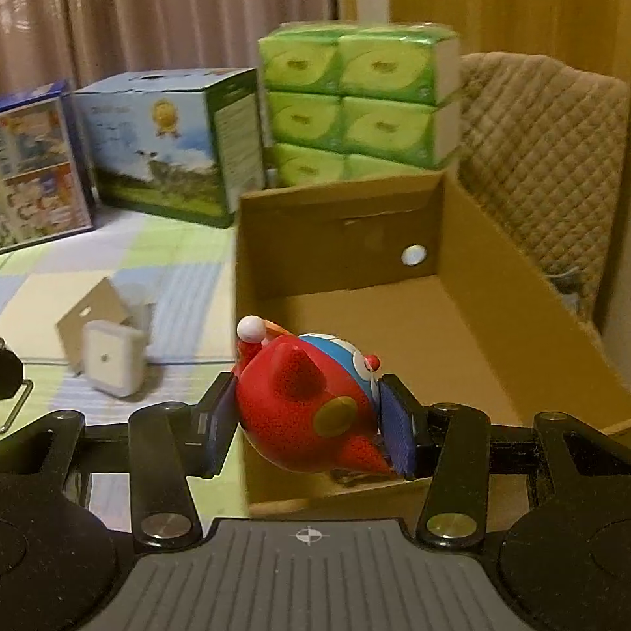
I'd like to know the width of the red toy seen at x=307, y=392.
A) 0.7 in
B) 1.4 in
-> B) 1.4 in
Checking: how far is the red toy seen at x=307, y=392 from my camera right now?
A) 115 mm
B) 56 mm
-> A) 115 mm
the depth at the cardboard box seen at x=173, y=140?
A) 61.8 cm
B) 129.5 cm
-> A) 61.8 cm
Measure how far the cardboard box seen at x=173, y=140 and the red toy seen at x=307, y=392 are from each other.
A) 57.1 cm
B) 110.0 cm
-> A) 57.1 cm
